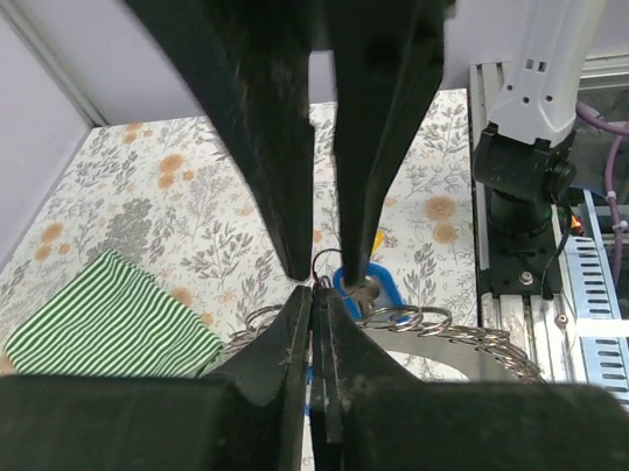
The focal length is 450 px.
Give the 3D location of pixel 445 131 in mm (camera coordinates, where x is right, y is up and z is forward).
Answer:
(189, 151, 652)

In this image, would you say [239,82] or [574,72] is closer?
[239,82]

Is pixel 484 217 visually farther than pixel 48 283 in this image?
No

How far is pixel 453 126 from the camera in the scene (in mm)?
653

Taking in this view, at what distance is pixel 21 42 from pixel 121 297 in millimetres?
526

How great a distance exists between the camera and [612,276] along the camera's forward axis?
463 millimetres

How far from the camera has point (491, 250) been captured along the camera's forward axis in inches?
19.89

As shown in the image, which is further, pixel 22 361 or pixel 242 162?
pixel 22 361

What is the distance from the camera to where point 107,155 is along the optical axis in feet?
2.73

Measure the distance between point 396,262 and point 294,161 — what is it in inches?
16.28

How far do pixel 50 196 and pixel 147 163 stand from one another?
187mm

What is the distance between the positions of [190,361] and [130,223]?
0.965ft

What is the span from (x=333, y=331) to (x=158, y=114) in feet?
2.98

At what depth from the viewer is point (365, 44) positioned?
0.09 meters

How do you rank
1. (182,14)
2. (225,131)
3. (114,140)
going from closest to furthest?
(182,14) → (225,131) → (114,140)

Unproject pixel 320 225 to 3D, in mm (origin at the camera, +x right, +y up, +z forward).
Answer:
(8, 13, 604)

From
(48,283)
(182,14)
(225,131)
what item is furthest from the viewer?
(48,283)

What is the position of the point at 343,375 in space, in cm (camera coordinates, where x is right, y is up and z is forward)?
(0.5, -2.4, 7.6)

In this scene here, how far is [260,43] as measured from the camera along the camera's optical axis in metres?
0.12

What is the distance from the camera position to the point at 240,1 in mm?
104

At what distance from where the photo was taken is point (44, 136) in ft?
2.74

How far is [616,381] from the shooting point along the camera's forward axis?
0.40 m

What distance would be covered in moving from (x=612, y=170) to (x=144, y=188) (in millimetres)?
672
